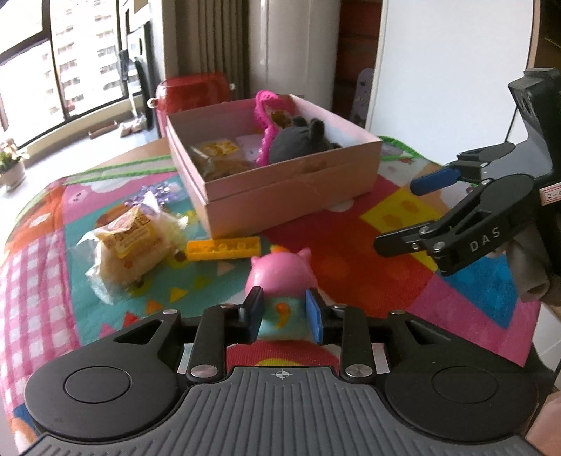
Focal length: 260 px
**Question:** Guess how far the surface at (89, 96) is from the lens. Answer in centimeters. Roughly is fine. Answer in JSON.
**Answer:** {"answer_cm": 176}

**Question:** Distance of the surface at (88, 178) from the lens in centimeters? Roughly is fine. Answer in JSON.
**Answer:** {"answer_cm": 31}

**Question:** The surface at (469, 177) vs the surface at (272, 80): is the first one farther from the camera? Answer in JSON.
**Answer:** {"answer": false}

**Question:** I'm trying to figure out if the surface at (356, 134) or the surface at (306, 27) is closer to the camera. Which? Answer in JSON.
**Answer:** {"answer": "surface at (356, 134)"}

